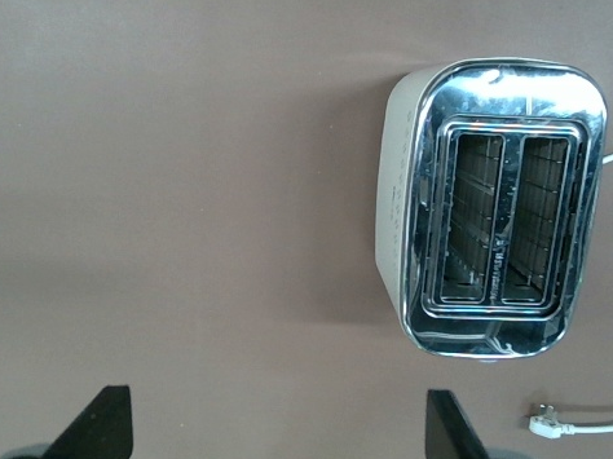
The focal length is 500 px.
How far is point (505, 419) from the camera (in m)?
0.654
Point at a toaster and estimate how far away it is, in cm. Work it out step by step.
Position in the image: (497, 223)
Opposite edges: (472, 356), (500, 59)
Apparent size = √((500 − 472)² + (356 − 59)²) = 298 px
Physical size ≈ 24.2 cm
Depth = focal length × physical size / apparent size = 500 × 24.2 / 298 = 40.6 cm
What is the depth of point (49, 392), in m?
0.625
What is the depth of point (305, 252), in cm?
59.0
